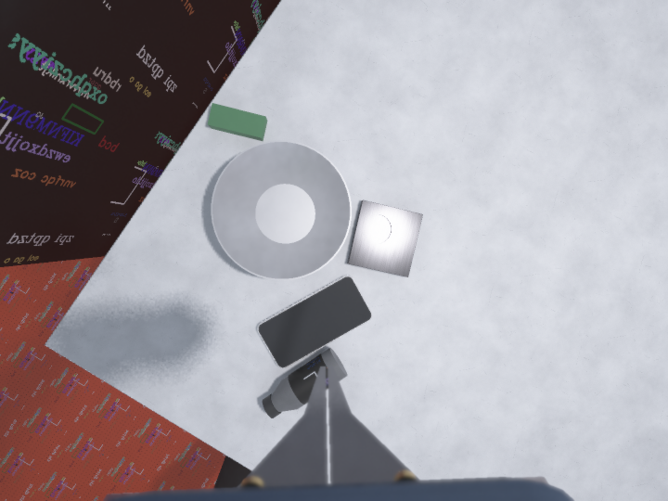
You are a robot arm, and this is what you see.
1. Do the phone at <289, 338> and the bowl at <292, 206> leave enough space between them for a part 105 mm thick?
no
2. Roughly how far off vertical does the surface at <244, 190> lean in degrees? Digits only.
38
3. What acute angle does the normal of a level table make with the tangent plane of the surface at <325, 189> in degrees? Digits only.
37
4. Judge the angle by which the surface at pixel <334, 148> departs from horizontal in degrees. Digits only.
0
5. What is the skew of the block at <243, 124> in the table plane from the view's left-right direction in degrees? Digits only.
13
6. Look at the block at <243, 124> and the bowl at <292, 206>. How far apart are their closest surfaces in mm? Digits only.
43
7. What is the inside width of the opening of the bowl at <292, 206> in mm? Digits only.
175
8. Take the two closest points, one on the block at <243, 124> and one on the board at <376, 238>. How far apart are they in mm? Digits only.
167
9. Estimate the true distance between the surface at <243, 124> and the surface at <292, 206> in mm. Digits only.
131
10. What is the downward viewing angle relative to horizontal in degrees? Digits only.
85
